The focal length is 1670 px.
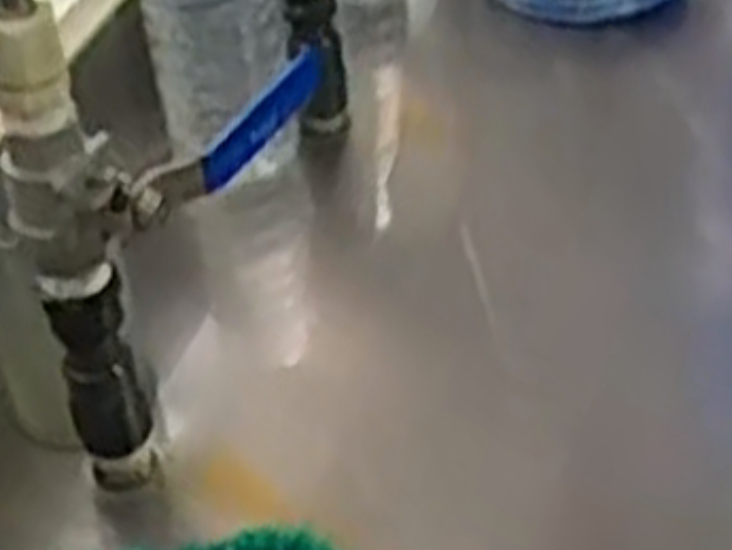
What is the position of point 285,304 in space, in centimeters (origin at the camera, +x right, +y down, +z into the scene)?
(-4.2, 1.5, 88.6)

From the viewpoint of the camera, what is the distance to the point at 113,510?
2.269 ft

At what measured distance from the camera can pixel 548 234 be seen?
1.038 meters

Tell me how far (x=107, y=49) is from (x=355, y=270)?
18.4cm

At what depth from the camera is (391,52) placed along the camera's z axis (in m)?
0.978

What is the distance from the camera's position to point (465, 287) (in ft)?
3.525

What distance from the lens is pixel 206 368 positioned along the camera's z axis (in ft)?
3.025

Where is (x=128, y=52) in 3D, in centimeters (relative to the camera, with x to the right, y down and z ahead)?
(-11.2, -10.6, 80.1)

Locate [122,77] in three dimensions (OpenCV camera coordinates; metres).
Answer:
(-0.116, -0.095, 0.811)

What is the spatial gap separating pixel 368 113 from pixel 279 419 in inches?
7.57

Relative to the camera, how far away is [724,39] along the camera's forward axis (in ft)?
3.108

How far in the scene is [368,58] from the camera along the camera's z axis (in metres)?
0.986

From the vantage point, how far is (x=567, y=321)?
1069 mm

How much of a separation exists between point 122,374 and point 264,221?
20.5 cm

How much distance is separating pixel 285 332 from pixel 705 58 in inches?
11.40

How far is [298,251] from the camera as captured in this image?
0.871m
